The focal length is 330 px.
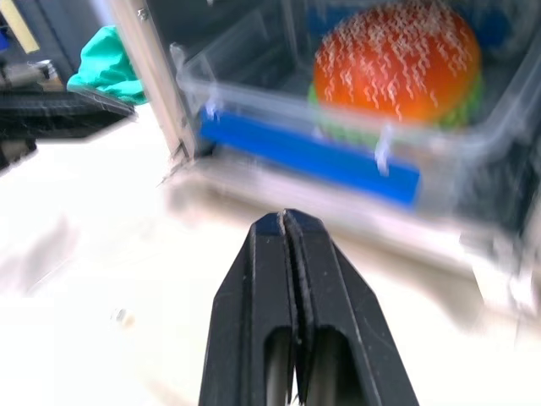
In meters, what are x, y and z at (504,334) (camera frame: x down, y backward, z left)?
(0.064, -0.158, -0.115)

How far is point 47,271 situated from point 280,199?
204 millimetres

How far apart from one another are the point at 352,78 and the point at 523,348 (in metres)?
0.158

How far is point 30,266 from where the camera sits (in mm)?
285

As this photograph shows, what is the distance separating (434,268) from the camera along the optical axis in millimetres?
190

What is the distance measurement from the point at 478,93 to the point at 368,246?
0.109m

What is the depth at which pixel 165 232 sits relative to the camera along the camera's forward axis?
27.8 cm

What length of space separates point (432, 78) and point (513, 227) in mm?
88

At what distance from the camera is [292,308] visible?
6.2 cm

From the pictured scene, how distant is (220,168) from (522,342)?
0.726 ft

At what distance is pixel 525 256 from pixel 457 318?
44 mm

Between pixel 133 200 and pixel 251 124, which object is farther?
pixel 133 200

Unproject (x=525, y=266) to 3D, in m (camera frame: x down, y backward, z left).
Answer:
(0.032, -0.161, -0.128)

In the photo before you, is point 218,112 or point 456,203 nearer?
point 456,203

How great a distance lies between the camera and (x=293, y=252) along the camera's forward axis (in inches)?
2.86

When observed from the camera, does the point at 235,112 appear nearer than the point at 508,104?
No

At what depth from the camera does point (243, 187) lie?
260 mm

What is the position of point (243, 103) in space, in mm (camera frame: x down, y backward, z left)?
(-64, -219, 14)

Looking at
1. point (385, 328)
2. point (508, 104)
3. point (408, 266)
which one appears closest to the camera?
point (385, 328)

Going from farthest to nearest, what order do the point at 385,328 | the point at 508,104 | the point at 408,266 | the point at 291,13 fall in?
the point at 291,13 → the point at 408,266 → the point at 508,104 → the point at 385,328

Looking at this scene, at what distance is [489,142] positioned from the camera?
14.3 cm

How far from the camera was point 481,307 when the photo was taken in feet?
0.554

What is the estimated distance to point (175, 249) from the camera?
0.258 m
